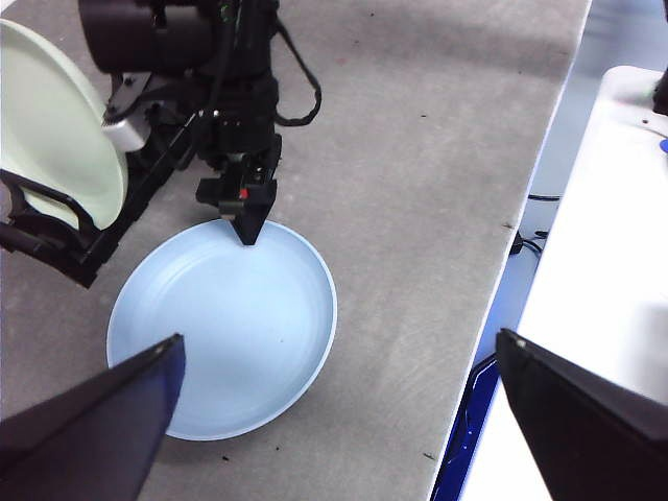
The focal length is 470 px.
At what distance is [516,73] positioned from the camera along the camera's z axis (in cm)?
53.3

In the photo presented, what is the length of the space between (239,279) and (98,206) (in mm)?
154

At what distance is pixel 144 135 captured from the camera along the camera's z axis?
370 millimetres

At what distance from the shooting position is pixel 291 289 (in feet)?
1.414

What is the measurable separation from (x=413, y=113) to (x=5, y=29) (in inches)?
14.82

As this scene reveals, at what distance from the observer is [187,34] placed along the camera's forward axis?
298 millimetres

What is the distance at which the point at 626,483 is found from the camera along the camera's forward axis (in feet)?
0.272

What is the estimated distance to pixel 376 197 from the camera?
47.6 centimetres

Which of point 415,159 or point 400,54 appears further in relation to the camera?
point 400,54

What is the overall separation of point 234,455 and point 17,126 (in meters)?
0.367

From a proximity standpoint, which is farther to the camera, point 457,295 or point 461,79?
point 461,79

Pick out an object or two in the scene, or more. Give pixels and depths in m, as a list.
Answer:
- rack (64, 245): 0.465 m
- blue plate (224, 330): 0.425 m
- pale green plate (53, 124): 0.436 m

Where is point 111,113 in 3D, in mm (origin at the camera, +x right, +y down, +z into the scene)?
(-169, -101, 350)

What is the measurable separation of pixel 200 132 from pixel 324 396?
23.3cm

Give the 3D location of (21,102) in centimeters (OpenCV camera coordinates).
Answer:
(-29.3, -13.6, 43.5)

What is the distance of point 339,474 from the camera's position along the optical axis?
1.188 feet

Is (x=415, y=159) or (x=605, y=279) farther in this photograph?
(x=415, y=159)

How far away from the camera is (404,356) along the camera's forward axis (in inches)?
15.72
